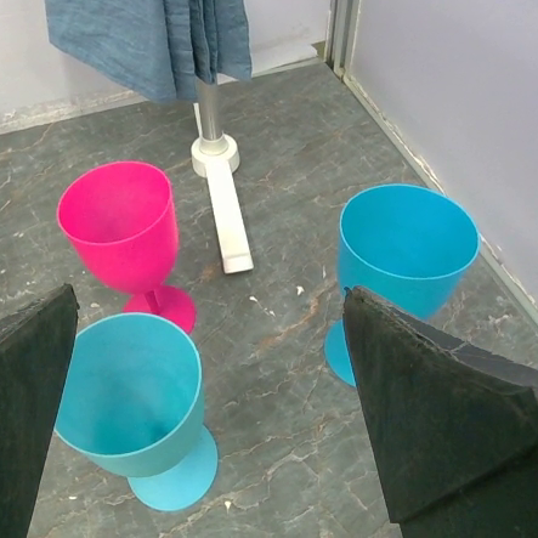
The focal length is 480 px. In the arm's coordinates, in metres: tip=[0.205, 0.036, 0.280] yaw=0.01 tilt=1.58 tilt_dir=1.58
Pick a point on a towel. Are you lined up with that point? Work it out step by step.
Towel: at (158, 22)
Where the gripper would land if lowered vertically: (247, 497)
Offset right in the picture: about -0.043 m
Offset up in the picture: about 0.280 m
Picture right, in the arm's axes = (cos(yaw), sin(yaw)) = (cos(0.01), sin(0.01)) = (1.000, 0.010)
Picture up, in the arm's axes = (-sin(yaw), cos(yaw)) = (-0.010, 1.000)
Move = offset right * picture right + offset up * picture up = -0.043 * (1.000, 0.010) + 0.280 * (-0.010, 1.000) = (-0.046, 0.280) m
New position = tip + move = (0.205, 0.036) + (-0.046, 0.280) = (0.159, 0.316) m
Distance to move = sqrt((-0.046)^2 + 0.280^2) = 0.284 m
Lined up (within 0.02 m)? 0.284 >= 0.02, so no
